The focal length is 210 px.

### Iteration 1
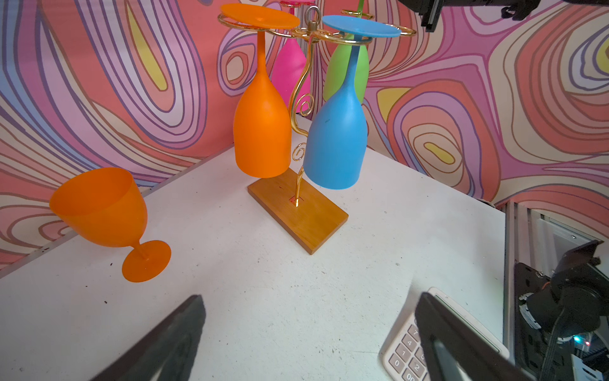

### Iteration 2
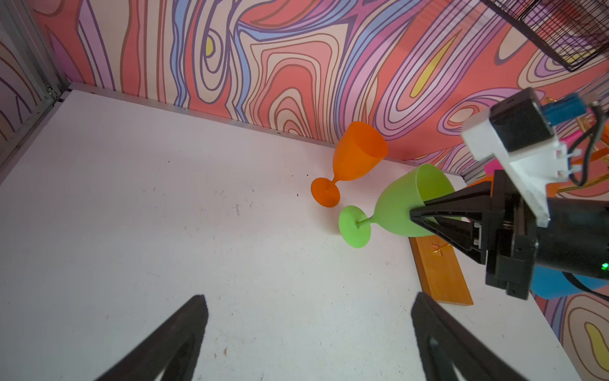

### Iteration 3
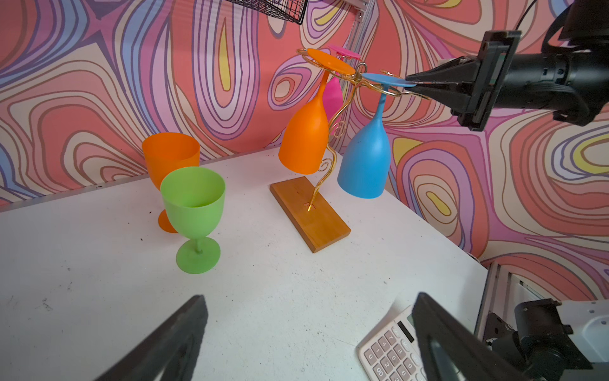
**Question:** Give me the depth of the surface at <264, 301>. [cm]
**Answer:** 38.1

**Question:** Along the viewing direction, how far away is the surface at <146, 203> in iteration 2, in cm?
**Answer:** 34.3

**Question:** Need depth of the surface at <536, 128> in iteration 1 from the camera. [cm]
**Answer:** 47.6

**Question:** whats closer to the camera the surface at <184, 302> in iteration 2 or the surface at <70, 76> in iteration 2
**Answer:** surface at <184, 302> in iteration 2

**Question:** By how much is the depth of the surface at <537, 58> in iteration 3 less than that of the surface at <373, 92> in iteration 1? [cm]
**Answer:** 42.3

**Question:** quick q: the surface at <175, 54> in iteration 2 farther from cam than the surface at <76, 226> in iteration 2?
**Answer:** yes

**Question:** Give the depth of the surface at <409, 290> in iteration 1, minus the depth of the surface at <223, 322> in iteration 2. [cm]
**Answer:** 9.0

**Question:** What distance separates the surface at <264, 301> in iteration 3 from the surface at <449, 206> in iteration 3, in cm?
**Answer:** 63.4

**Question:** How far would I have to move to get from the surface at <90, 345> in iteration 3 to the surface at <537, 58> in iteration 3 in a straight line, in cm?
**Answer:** 64.0

